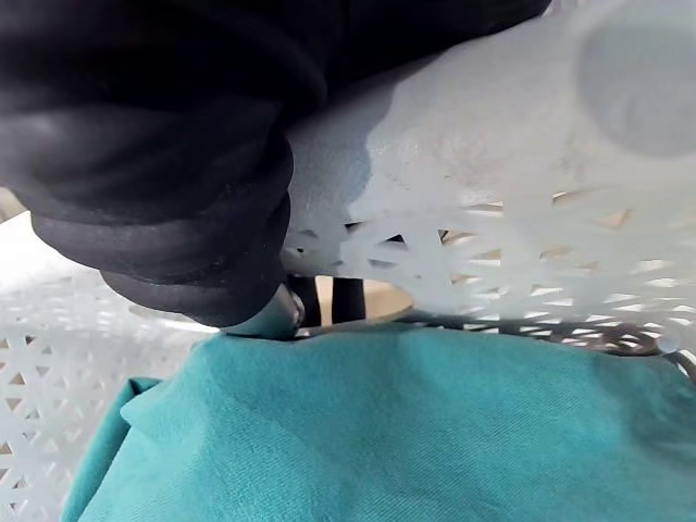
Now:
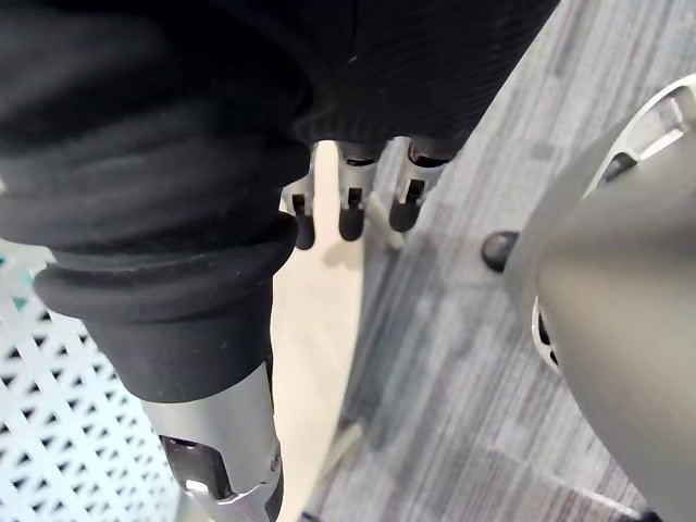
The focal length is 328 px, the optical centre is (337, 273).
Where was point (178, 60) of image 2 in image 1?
on the gripper
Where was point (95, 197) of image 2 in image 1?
moved
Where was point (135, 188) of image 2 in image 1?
moved
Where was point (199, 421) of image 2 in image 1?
moved
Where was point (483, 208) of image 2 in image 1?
out of view
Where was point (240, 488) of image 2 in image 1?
moved
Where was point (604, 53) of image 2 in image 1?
out of view
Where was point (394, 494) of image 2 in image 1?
out of view
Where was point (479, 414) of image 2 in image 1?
out of view
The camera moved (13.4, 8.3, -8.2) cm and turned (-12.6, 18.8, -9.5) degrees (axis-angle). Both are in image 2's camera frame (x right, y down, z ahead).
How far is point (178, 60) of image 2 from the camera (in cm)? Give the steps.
Same point in image 1: it moves with the camera, so can't triangulate
Depth ≈ 3.6 cm
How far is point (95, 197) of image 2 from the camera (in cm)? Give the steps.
Same point in image 1: it moved, so can't triangulate
Depth ≈ 4.1 cm
